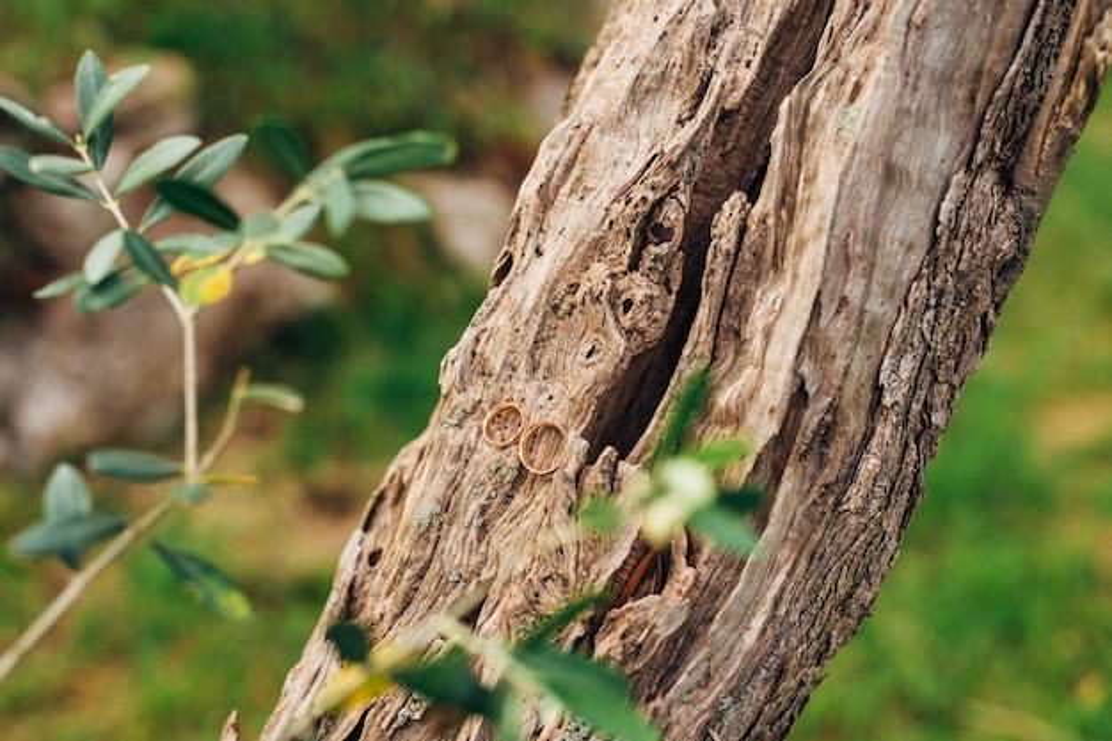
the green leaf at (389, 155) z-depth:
70 cm
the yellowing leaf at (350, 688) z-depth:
60 cm
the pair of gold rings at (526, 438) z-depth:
79 cm
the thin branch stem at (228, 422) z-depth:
76 cm
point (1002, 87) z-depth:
72 cm
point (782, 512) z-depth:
76 cm
